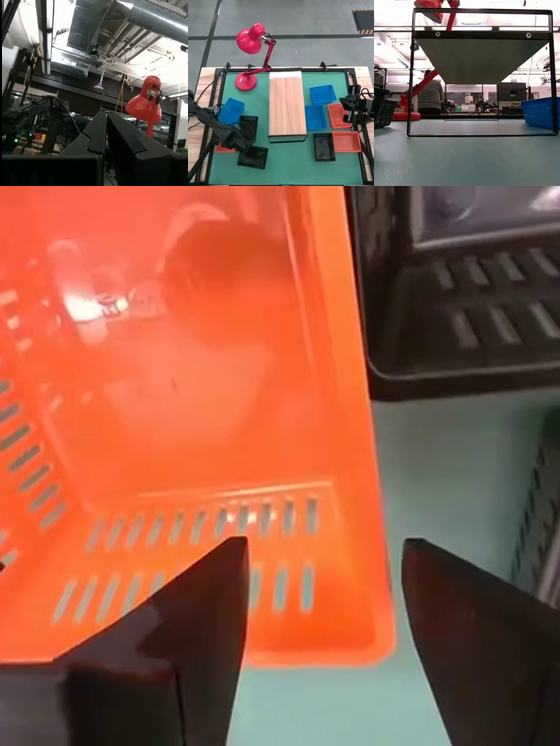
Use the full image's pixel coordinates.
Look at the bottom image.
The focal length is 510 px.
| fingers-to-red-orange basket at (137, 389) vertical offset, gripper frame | Up by 2.7 cm |
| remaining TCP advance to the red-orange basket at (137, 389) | 5.2 cm |
